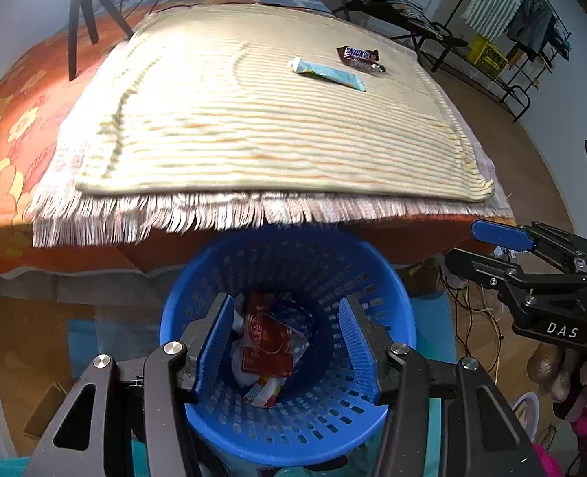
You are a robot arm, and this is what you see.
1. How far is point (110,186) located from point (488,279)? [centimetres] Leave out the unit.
27.1
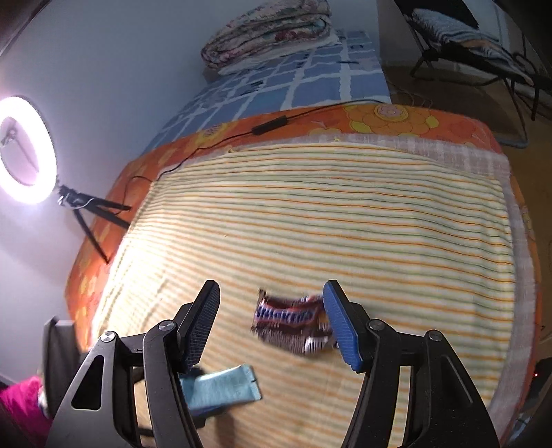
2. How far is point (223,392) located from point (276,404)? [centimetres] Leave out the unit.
5.1
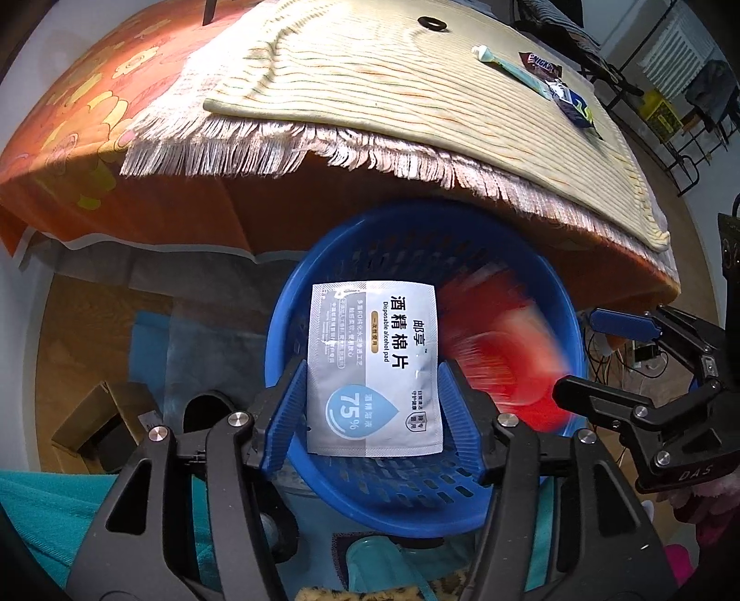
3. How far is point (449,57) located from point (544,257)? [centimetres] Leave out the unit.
21.5
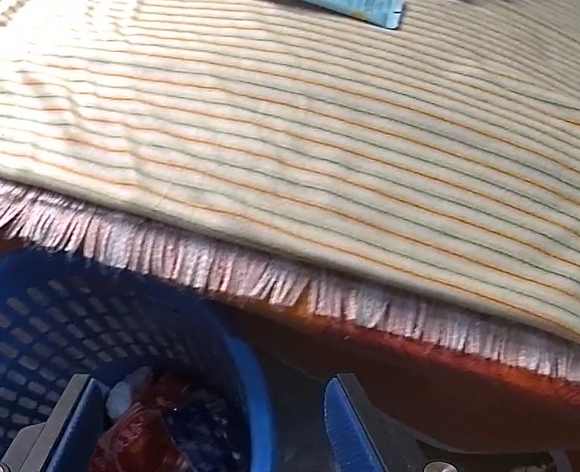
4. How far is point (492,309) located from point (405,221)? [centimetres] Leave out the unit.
5.4
